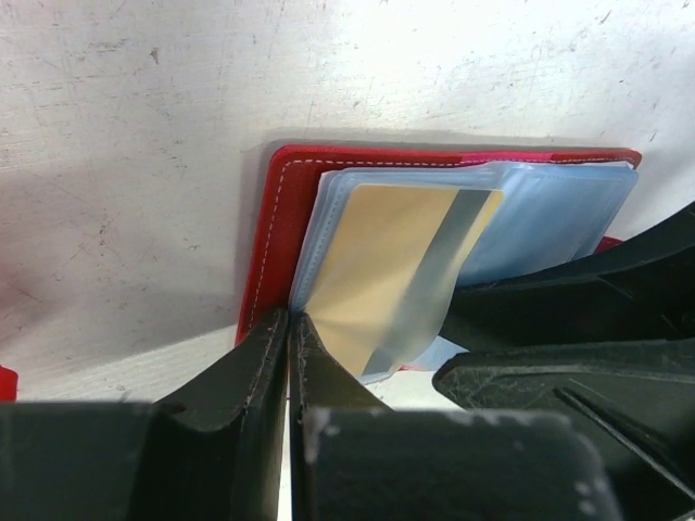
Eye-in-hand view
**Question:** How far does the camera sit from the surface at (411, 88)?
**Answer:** 129 millimeters.

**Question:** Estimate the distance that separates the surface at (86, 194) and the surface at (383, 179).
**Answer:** 76 millimeters.

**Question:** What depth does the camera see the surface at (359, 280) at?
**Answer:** 151 millimeters.

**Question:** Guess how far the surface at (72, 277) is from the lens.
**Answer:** 111 millimeters.

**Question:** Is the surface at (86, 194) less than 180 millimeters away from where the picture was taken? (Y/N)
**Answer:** Y.

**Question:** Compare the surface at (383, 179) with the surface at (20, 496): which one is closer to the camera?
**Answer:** The surface at (20, 496).

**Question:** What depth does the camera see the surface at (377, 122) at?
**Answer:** 130 millimeters.

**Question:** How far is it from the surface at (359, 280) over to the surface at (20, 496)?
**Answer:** 126 millimeters.

